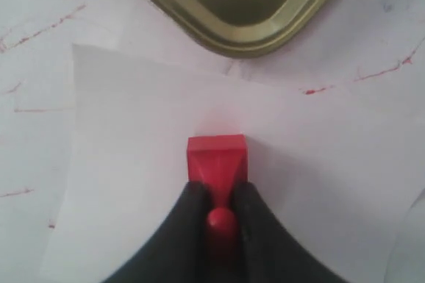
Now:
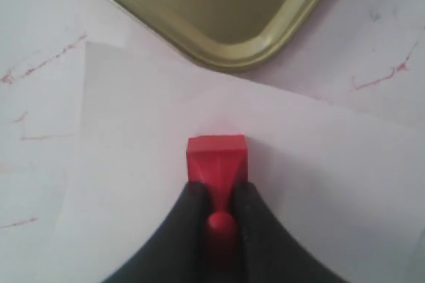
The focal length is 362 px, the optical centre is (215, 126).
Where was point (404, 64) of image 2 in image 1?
[410, 57]
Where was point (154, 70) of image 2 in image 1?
[157, 48]
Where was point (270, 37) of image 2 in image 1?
[281, 21]
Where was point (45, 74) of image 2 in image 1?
[41, 45]
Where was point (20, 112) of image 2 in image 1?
[14, 83]
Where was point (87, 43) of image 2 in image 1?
[86, 13]
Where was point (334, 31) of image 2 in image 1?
[345, 20]
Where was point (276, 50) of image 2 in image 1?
[286, 36]
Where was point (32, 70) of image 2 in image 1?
[26, 39]
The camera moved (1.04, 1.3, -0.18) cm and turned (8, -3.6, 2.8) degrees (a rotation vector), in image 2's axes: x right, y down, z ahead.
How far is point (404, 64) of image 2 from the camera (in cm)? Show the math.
Match in image 1: (410, 57)
Lens distortion: small
Without the rotation = (410, 57) rotated by (-8, 3.6, -2.8) degrees = (434, 97)
Parallax in y = 97 - 64 = 33 px
Pixels from centre = 97 - 126 = -29 px
Depth = (focal length * move down - pixels from centre * move ahead) / parallax = (362 * 1.3 - (-29) * (-0.18)) / 33 = (470.6 - 5.22) / 33 = 465.38 / 33 = 14.1 cm
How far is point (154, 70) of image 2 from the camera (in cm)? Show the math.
Match in image 1: (157, 48)
Lens distortion: small
Without the rotation = (157, 48) rotated by (-8, 3.6, -2.8) degrees = (179, 102)
Parallax in y = 102 - 70 = 32 px
Pixels from centre = 102 - 126 = -24 px
Depth = (focal length * move down - pixels from centre * move ahead) / parallax = (362 * 1.3 - (-24) * (-0.18)) / 32 = (470.6 - 4.32) / 32 = 466.28 / 32 = 14.6 cm
